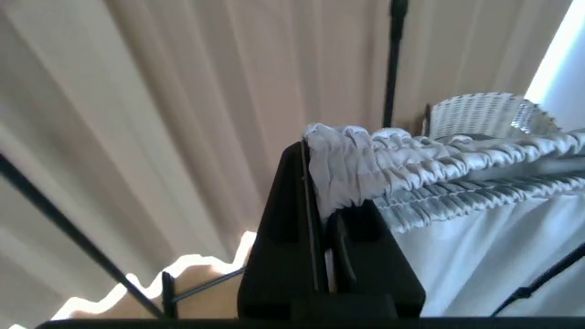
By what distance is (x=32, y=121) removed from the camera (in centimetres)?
58.8

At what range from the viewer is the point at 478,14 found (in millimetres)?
856

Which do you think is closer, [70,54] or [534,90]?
[70,54]

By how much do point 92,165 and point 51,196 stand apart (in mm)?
105

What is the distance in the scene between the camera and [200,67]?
24.89 inches

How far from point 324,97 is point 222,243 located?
0.554 meters

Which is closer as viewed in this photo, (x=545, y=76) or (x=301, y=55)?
(x=301, y=55)

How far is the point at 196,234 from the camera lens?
96.1 centimetres

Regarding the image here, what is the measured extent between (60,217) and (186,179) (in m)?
0.263

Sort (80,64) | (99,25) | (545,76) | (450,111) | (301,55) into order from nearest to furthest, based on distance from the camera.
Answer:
(99,25) → (80,64) → (301,55) → (450,111) → (545,76)

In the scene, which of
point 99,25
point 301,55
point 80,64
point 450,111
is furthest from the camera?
point 450,111

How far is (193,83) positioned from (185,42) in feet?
0.310

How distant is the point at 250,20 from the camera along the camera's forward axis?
647 mm

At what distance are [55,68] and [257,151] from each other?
0.480 m

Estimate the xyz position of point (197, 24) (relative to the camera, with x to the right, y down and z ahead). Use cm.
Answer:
(-17.5, -26.4, 56.9)

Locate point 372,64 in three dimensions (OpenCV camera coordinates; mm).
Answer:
(228, -268, 814)

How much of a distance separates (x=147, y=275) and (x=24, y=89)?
2.272 feet

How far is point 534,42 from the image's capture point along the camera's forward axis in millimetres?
1021

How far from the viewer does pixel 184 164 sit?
70.9 cm

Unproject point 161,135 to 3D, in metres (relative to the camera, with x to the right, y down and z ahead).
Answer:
(-0.273, -0.057, 0.636)

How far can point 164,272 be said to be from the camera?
1056 millimetres

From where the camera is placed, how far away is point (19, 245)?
0.750m
